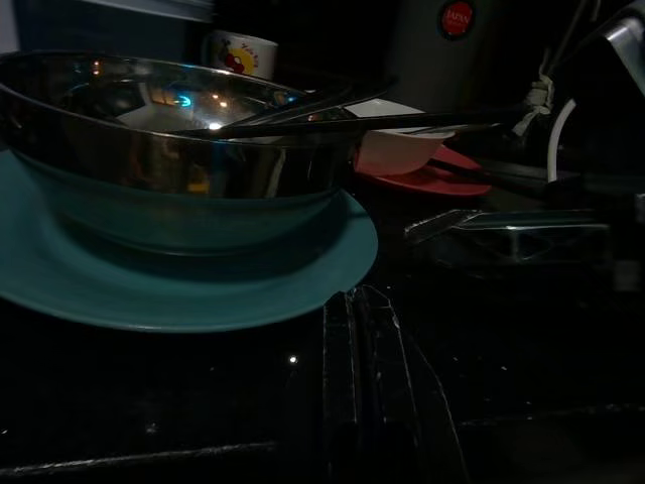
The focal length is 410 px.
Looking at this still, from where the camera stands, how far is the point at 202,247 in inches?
7.05

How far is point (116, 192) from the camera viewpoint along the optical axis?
0.153 metres

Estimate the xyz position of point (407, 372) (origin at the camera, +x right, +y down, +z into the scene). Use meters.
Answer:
(0.015, 0.024, 0.075)

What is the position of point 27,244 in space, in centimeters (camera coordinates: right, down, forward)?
(-12.7, 0.2, 17.7)

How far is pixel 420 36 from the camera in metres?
0.506

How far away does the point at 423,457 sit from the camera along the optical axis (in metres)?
0.061

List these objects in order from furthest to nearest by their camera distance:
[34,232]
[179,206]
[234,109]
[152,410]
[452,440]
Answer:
[234,109]
[34,232]
[179,206]
[152,410]
[452,440]

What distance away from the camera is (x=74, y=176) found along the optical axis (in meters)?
0.153

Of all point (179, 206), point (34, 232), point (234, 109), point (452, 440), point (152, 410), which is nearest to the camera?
point (452, 440)

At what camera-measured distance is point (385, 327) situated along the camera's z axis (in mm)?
86

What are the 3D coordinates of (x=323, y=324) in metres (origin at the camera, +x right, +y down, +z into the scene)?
(0.000, 0.018, 0.088)

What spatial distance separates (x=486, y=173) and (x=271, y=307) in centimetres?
30.4

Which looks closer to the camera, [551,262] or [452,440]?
[452,440]

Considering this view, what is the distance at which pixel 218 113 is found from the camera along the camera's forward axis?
26.0 cm

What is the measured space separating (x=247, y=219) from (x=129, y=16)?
1.048 ft

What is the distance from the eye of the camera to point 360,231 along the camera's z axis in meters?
0.234

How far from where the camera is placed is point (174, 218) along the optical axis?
0.532ft

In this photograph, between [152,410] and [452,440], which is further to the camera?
[152,410]

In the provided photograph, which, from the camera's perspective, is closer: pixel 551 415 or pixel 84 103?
pixel 551 415

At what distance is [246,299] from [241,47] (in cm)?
40.7

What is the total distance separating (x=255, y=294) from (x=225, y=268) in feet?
0.086

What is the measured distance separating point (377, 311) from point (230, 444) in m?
0.074

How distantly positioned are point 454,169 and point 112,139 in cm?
34.0
